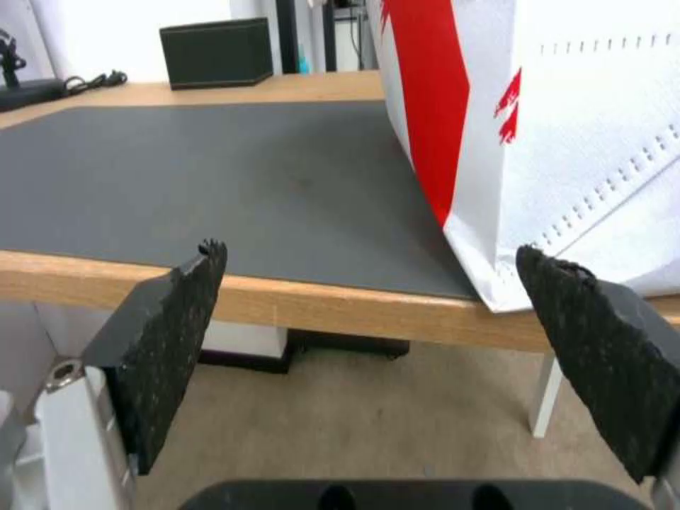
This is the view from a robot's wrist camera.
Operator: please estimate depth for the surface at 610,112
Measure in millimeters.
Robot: 162
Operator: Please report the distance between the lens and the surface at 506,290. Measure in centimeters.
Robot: 20.0
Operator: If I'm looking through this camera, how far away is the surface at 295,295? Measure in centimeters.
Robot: 23.1
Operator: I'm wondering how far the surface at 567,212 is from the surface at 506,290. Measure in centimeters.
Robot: 4.5
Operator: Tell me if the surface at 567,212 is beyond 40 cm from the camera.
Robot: no
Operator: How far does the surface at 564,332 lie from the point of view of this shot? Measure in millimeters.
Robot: 100
